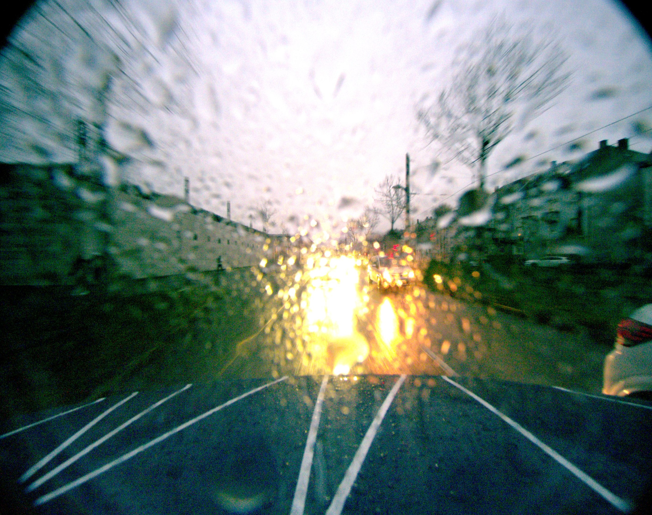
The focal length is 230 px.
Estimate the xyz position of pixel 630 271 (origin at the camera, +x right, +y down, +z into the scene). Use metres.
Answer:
(27.66, 1.06, 20.88)

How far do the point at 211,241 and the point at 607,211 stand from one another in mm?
53011

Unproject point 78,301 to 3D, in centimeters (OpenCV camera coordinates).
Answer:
(-929, 155, 856)

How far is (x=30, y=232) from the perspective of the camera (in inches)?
454

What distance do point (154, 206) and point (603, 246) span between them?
178ft

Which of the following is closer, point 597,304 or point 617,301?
point 617,301

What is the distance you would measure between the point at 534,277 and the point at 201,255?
2679 cm

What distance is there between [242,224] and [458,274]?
28.9 meters

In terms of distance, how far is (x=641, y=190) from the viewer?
32.1 meters

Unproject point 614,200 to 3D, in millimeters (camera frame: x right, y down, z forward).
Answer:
(40811, -8445, 32572)

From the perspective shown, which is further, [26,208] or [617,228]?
[617,228]

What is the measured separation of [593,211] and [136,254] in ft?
176

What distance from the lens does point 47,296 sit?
9477 mm

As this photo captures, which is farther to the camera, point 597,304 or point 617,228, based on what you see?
point 617,228

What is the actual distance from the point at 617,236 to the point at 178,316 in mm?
52787

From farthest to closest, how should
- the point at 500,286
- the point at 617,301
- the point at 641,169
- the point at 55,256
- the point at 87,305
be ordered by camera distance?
the point at 641,169
the point at 55,256
the point at 500,286
the point at 87,305
the point at 617,301

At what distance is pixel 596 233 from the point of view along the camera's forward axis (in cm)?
3267

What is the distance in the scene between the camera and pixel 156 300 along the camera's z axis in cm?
828

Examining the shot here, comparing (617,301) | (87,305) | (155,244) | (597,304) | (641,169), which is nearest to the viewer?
(617,301)

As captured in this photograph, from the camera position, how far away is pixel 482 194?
27.5 feet

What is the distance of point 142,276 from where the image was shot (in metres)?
15.2

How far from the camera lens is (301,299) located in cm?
937

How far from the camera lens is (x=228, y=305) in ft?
26.2
